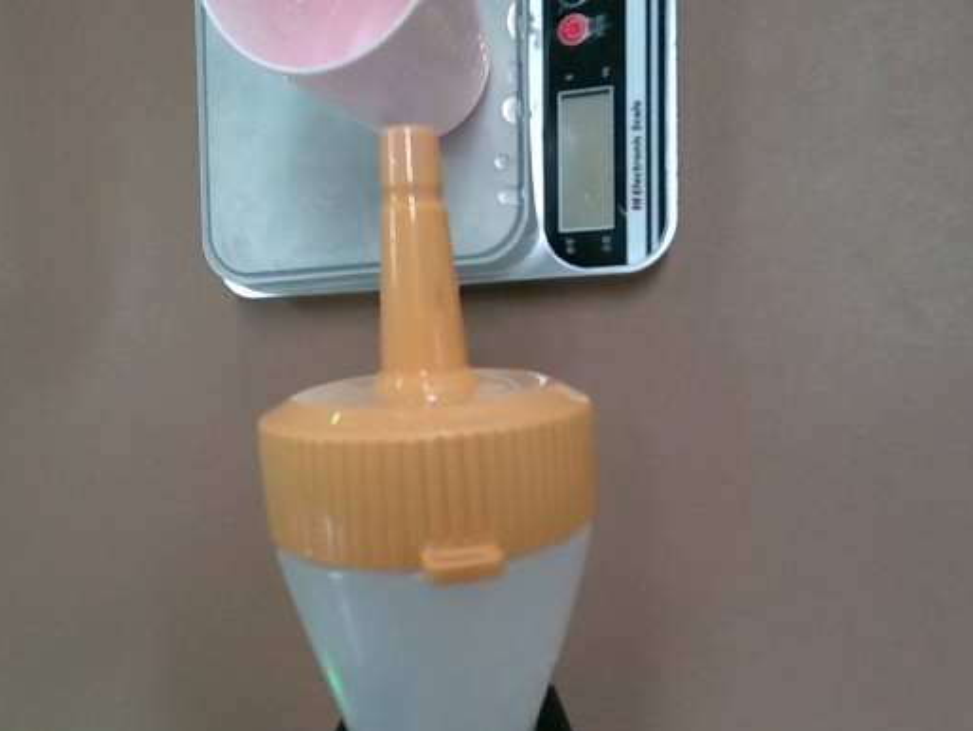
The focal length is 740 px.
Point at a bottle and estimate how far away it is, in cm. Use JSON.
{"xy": [430, 481], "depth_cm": 10.0}
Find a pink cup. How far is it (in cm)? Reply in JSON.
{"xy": [392, 61], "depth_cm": 21.2}
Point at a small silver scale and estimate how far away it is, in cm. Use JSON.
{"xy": [561, 161], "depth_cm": 28.8}
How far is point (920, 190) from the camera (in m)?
0.273
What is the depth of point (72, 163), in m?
0.378
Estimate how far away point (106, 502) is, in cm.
38.2
